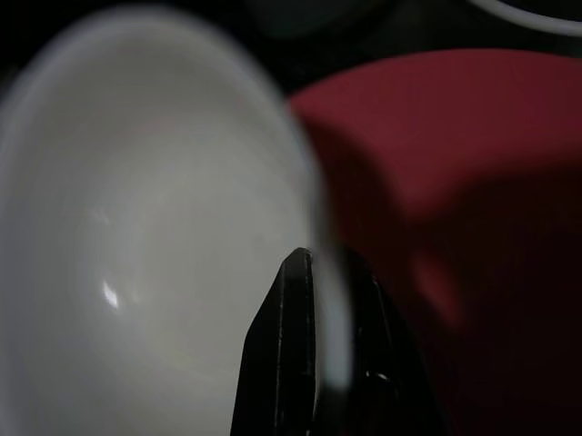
front-most of pixel <396, 392>, pixel <72, 307>:
Pixel <396, 392>.
camera depth of pixel <412, 123>:
5.3in.
sensor-to-pixel <19, 170> distance:
5.4in.
